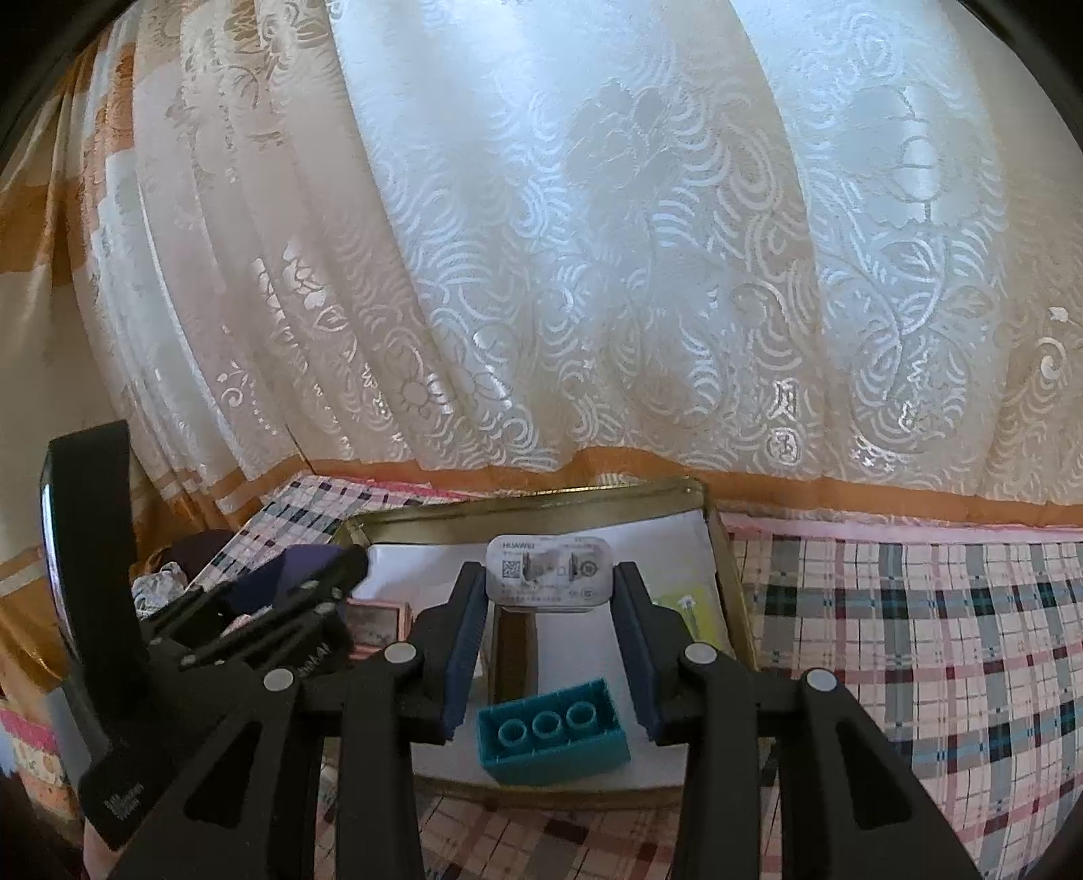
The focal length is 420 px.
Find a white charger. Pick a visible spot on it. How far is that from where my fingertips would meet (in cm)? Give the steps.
Where the fingertips would meet: at (549, 580), depth ≈ 12.9 cm
White charger: at (547, 569), depth ≈ 11.4 cm
Forward = object depth − fingertip depth = 11.4 − 12.9 = -1.5 cm
Right of the fingertips ≈ -0.1 cm
Down from the fingertips ≈ -0.8 cm
Straight-line distance = √(forward² + right² + down²) = √((-1.5)² + (-0.1)² + (-0.8)²) = 1.7 cm
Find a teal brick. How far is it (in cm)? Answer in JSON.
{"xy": [552, 735], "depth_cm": 15.2}
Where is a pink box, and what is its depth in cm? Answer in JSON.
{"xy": [380, 620], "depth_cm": 22.1}
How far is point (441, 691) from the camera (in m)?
0.07
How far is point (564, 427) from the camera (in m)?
0.34
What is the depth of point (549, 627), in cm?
25.1
